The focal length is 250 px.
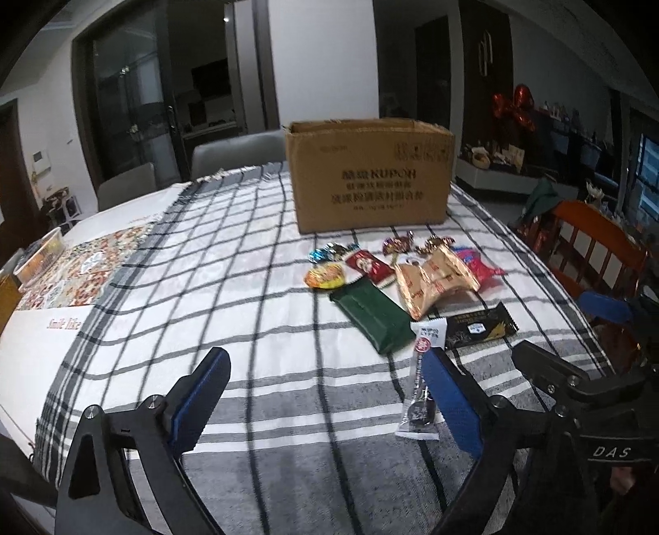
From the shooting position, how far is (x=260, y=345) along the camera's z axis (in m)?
0.23

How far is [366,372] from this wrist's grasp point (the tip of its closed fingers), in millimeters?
89

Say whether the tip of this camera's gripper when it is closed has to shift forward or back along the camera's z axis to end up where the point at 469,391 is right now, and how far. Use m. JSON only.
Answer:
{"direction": "back", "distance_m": 0.059}

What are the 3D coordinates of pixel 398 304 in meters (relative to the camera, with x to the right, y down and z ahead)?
(0.074, 0.026, 0.255)

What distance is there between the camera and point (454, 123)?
2068mm

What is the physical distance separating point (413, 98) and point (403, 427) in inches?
158.33

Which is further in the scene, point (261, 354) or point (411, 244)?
point (411, 244)

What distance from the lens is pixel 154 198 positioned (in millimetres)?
669

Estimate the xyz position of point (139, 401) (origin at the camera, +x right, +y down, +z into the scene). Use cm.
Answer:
(-18.4, 12.0, 17.6)

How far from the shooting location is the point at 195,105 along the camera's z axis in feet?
9.01

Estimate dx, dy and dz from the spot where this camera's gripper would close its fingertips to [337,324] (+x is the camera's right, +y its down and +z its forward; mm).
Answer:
(11, 9, 112)

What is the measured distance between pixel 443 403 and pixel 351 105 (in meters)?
1.58

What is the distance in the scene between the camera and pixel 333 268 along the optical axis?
11.16 inches

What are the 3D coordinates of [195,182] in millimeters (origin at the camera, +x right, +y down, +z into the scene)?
(-431, -323, 711)

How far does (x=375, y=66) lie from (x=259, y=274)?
4.916 feet

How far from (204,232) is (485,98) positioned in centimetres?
280.0

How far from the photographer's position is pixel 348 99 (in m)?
1.21

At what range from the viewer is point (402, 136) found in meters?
0.28

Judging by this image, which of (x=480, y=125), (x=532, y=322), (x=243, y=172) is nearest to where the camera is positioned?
(x=532, y=322)

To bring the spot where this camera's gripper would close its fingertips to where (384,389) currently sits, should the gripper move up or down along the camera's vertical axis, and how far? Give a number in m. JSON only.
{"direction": "down", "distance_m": 0.054}

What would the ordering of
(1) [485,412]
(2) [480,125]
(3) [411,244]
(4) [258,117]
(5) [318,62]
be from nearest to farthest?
(1) [485,412] → (3) [411,244] → (5) [318,62] → (4) [258,117] → (2) [480,125]

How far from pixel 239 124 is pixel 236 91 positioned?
0.25 meters

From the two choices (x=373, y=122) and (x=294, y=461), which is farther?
(x=373, y=122)

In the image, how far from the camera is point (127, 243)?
0.44 metres

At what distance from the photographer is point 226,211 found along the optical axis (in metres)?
0.48

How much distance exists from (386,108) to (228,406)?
4.04 m
